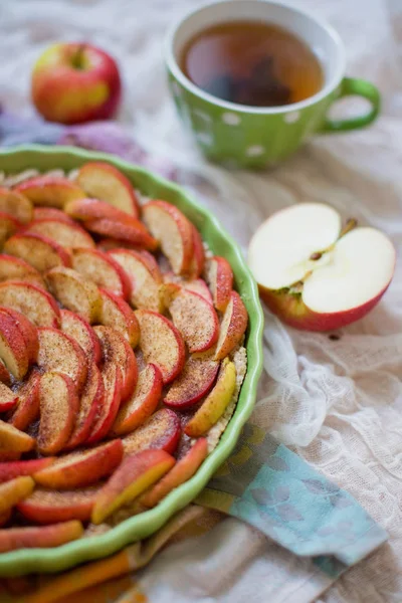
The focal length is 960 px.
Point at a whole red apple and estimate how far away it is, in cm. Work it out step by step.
Position in the image: (75, 83)
Edges: (32, 78), (121, 88)
Size in the image = √((121 − 32)² + (88 − 78)²) = 90 px
Actual size ≈ 5.7 cm
Distance from the camera = focal length × actual size / size in the image = 960 × 5.7 / 90 = 60.8 cm
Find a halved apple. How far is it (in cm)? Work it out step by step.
Position in the image: (320, 266)
Edges: (248, 249), (389, 283)
Size in the image = √((389 − 248)² + (283 − 249)²) = 145 px
Actual size ≈ 7.9 cm
Distance from the camera = focal length × actual size / size in the image = 960 × 7.9 / 145 = 52.3 cm
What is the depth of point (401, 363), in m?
0.530
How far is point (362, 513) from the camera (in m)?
0.468
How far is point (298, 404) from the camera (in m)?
0.502
